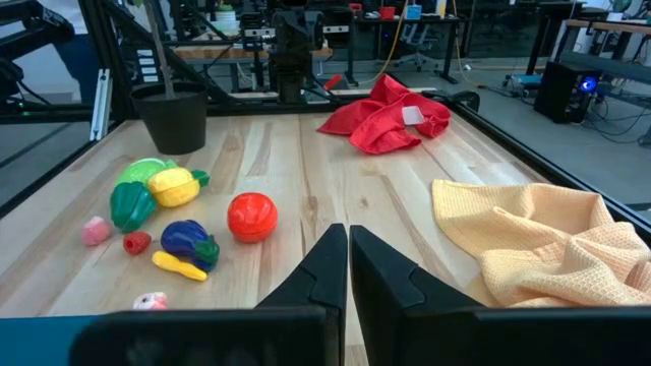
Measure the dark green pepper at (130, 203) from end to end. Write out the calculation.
Physical span ≈ 4.9 cm
Edges: (113, 221), (146, 188)
Apparent span = √((146 − 113)² + (221 − 188)²) = 47 px
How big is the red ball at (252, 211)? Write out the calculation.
Physical span ≈ 5.4 cm
Edges: (252, 192), (252, 242)
Apparent span = 242 − 192 = 50 px
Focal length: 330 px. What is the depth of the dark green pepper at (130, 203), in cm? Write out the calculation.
Depth = focal length × physical span ÷ apparent span = 330 × 4.9 ÷ 47 = 34.4 cm
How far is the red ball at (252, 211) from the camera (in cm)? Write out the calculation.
Depth = focal length × physical span ÷ apparent span = 330 × 5.4 ÷ 50 = 35.6 cm
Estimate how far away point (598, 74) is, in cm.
289.4
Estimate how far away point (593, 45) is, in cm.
330.4
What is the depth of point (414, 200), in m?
0.431
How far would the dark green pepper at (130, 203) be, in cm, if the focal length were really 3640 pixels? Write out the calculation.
Depth = focal length × physical span ÷ apparent span = 3640 × 4.9 ÷ 47 = 379.5 cm
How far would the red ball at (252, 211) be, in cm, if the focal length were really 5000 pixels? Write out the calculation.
Depth = focal length × physical span ÷ apparent span = 5000 × 5.4 ÷ 50 = 540.0 cm
